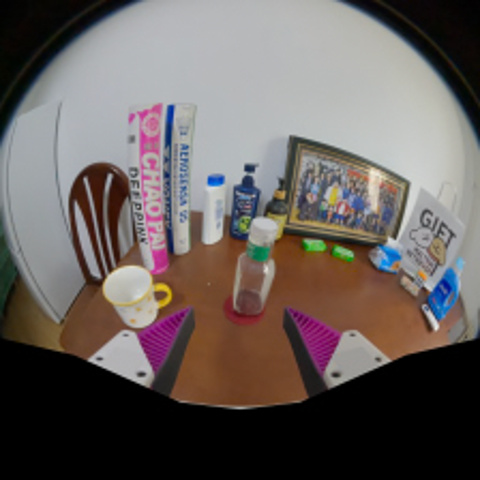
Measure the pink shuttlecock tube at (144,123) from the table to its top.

It's 364 mm tall.

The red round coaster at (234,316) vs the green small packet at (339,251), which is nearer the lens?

the red round coaster

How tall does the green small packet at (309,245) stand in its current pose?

It's 24 mm tall.

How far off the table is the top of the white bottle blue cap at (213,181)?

Its top is 200 mm up.

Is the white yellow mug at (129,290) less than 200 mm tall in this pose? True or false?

True.

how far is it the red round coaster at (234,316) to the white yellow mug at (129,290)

The distance is about 219 mm.

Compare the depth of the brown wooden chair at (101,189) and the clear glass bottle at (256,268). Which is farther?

Looks like the brown wooden chair.

